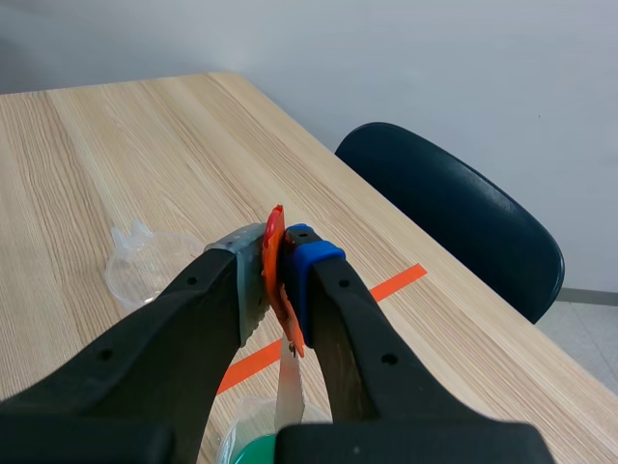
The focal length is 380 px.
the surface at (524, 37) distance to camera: 82.5 centimetres
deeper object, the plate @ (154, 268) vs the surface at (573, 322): The surface at (573, 322)
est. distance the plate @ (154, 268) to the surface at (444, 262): 39.2 centimetres
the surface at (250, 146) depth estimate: 67.7 centimetres
